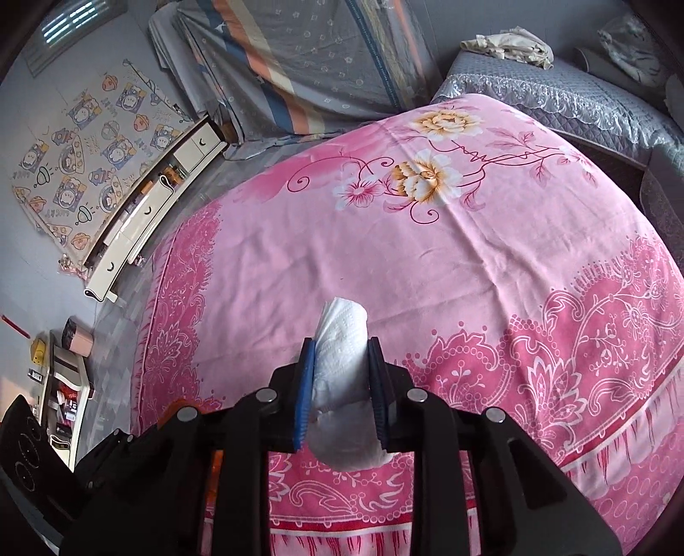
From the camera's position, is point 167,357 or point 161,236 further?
point 161,236

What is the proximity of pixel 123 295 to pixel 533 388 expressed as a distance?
2481 mm

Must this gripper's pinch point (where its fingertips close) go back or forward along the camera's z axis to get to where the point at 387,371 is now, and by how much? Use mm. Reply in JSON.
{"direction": "back", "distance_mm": 36}

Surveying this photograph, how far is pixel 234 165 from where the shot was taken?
194.0cm

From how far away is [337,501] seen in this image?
13.9 centimetres

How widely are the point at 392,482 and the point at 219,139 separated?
9.114ft

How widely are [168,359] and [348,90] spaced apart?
168.2 cm

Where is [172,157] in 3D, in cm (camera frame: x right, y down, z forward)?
(-150.8, -107.3, 179.9)

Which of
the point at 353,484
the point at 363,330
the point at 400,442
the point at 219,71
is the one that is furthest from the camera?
the point at 219,71

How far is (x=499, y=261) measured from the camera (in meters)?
0.192

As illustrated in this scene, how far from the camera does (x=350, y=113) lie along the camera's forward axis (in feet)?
4.861

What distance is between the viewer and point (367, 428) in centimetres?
9.1

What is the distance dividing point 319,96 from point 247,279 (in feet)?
5.500

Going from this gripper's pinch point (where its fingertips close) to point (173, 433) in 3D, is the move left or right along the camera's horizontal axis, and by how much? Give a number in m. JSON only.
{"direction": "left", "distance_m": 0.049}

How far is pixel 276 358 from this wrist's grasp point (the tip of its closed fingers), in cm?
11.3

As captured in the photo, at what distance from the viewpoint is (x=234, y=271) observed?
0.981 ft

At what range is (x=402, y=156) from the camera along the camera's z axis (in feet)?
1.008

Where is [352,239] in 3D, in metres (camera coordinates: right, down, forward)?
(0.011, -0.038, 0.261)

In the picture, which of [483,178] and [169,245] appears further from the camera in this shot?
[169,245]

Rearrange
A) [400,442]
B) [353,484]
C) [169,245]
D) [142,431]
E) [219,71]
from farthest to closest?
1. [219,71]
2. [169,245]
3. [142,431]
4. [353,484]
5. [400,442]

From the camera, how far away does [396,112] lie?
136.7 centimetres

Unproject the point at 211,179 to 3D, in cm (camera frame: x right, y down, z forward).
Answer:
(-113.7, -85.9, 198.1)

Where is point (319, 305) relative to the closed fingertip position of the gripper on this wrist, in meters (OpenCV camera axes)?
(-0.021, -0.012, 0.105)

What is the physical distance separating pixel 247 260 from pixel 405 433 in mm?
280

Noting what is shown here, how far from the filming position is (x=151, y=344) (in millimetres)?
287

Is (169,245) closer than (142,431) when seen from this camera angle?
No

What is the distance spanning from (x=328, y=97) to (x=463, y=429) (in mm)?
1842
